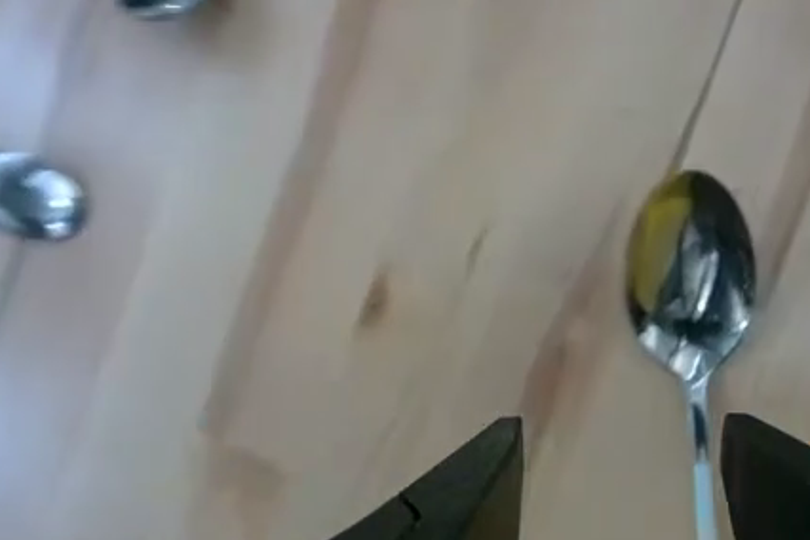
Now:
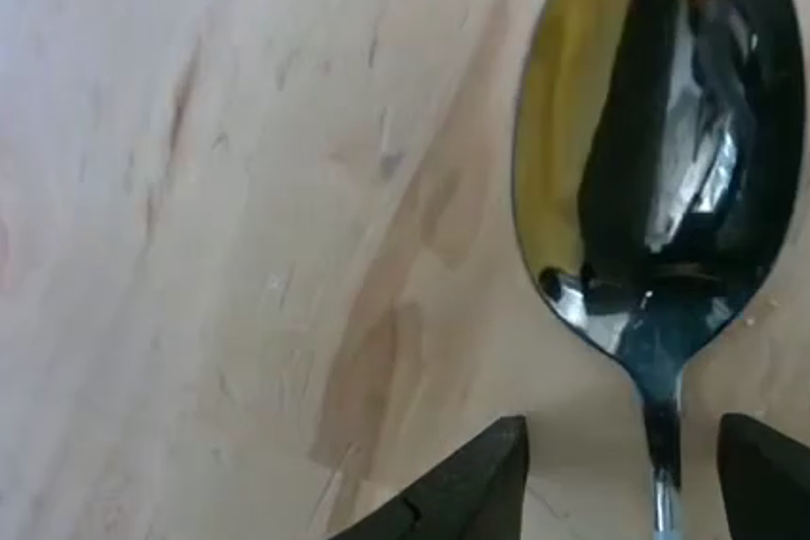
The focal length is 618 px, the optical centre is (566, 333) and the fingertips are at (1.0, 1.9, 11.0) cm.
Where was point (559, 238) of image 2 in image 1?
[649, 303]
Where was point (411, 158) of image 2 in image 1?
[576, 272]
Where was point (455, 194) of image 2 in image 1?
[595, 289]
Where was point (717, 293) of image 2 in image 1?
[725, 333]
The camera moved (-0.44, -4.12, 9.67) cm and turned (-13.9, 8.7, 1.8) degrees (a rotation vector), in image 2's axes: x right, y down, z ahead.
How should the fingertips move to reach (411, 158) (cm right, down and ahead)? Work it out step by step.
In image 1: (576, 272)
Lens distortion: small
With the camera's turn undone = (576, 272) rotated by (13.9, -8.7, -1.8) degrees = (475, 113)
Shift in x = 475 − 411 = 64 px
Pixels from centre = 475 − 566 = -91 px
Depth = (focal length × move right − pixels from centre × move ahead) ÷ shift = (618 × (-0.44) − (-91) × 9.67) ÷ 64 = (-271.92 − (-879.97)) ÷ 64 = 608.05 ÷ 64 = 9.5 cm
Right of the camera = (x − centre x) × depth ÷ focal length = (411 − 566) × 9.5 ÷ 618 = -2.4 cm
Down from the camera = (y − centre y) × depth ÷ focal length = (158 − 333) × 9.5 ÷ 618 = -2.7 cm
From the fingertips = (right, down, depth) − fingertips = (-2.4, -2.7, 9.5) − (1.0, 1.9, 11.0) = (-3.4, -4.6, -1.5) cm
Would the fingertips close on that exact spot? no
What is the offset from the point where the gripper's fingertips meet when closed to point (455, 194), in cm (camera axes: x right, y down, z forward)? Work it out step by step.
In image 1: (595, 289)
Lens distortion: small
With the camera's turn undone = (595, 289) rotated by (13.9, -8.7, -1.8) degrees = (496, 132)
Shift in y = 132 − 194 = -62 px
Pixels from centre = 132 − 333 = -201 px
Depth = (focal length × move down − pixels from centre × move ahead) ÷ shift = (618 × (-4.12) − (-201) × 9.67) ÷ (-62) = (-2546.16 − (-1943.67)) ÷ (-62) = -602.49 ÷ (-62) = 9.7 cm
Right of the camera = (x − centre x) × depth ÷ focal length = (455 − 566) × 9.7 ÷ 618 = -1.7 cm
Down from the camera = (y − centre y) × depth ÷ focal length = (194 − 333) × 9.7 ÷ 618 = -2.2 cm
From the fingertips = (right, down, depth) − fingertips = (-1.7, -2.2, 9.7) − (1.0, 1.9, 11.0) = (-2.7, -4.1, -1.3) cm
Would the fingertips close on that exact spot? no
